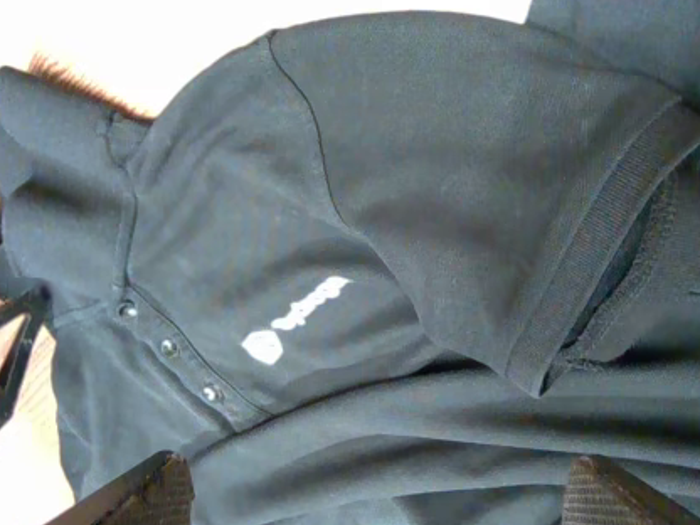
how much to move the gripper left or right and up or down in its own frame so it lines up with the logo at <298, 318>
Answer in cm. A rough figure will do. left: 4 centimetres and down: 7 centimetres
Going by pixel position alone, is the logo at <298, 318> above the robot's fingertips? yes
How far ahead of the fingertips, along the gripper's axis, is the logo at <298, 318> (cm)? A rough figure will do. ~19 centimetres
